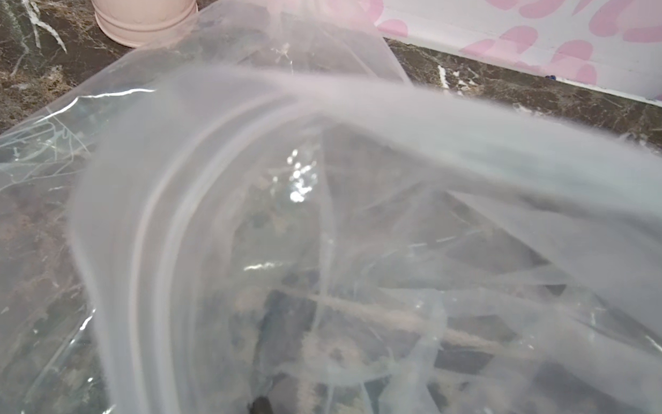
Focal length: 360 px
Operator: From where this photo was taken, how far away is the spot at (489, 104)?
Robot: 36.6 centimeters
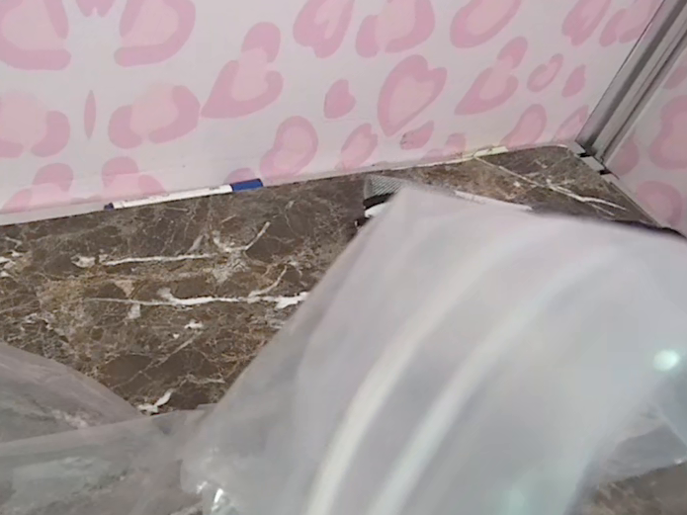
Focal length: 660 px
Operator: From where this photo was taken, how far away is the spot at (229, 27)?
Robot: 50.7 centimeters
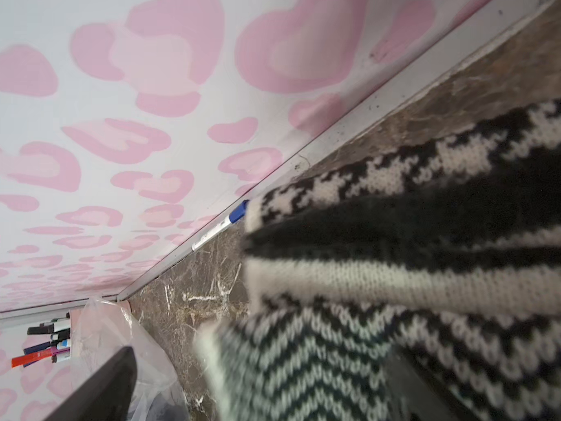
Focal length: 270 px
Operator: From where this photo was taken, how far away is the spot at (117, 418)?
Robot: 8.0 centimeters
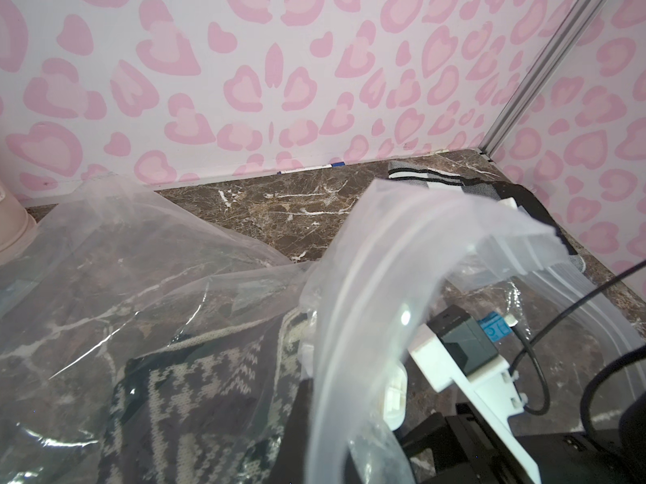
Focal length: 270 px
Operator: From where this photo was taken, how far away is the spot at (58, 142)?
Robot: 35.0 centimeters
